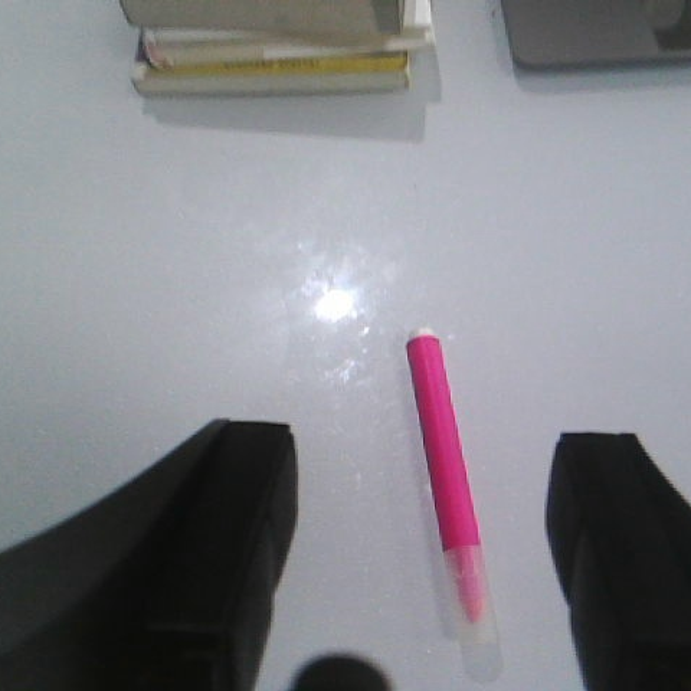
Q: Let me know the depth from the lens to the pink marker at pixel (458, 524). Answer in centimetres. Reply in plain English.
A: The z-distance from the camera to the pink marker at pixel (458, 524) is 28 centimetres.
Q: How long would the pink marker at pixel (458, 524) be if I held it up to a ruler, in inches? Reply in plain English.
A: The actual length of the pink marker at pixel (458, 524) is close to 5 inches.
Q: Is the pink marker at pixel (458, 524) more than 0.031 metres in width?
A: Nope
